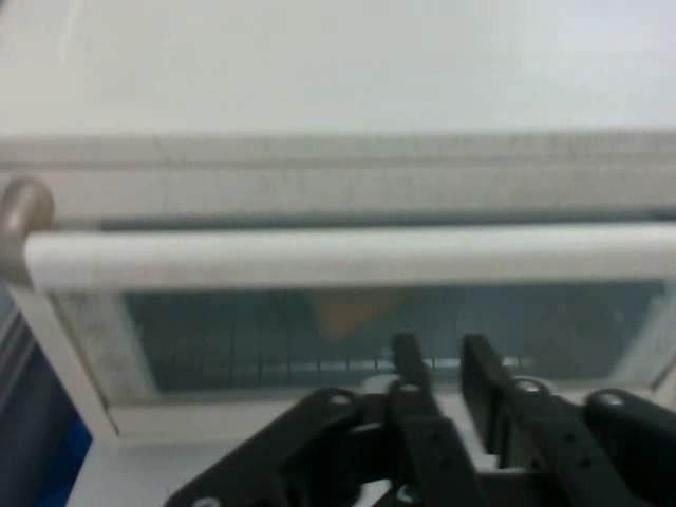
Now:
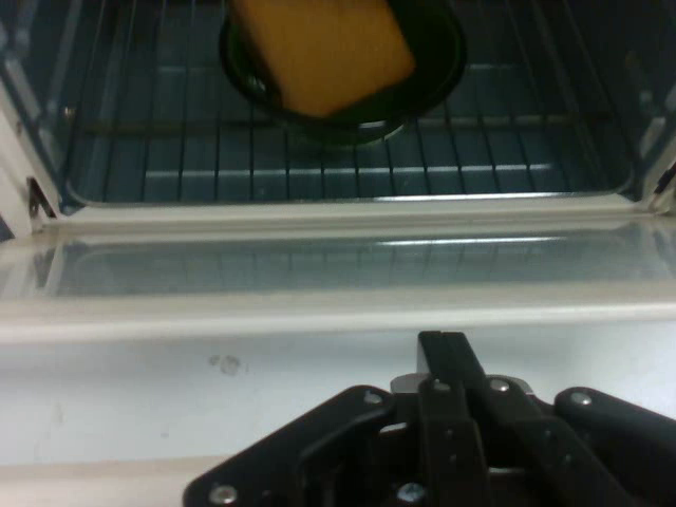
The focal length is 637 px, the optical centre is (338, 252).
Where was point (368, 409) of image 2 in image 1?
on the gripper
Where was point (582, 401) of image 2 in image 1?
on the gripper
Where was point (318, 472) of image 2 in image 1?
on the gripper
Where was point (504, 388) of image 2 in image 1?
on the gripper
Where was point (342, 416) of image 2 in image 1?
on the gripper
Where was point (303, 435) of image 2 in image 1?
on the gripper
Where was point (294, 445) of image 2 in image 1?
on the gripper
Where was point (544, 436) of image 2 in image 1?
on the gripper
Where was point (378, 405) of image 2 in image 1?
on the gripper
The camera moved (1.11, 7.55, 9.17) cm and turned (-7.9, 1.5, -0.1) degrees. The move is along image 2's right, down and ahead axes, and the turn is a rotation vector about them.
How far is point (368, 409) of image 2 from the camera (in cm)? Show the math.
Same point in image 1: it moves with the camera, so can't triangulate
Depth ~ 13.0 cm
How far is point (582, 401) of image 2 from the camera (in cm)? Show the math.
Same point in image 1: it moves with the camera, so can't triangulate
Depth ~ 13.5 cm
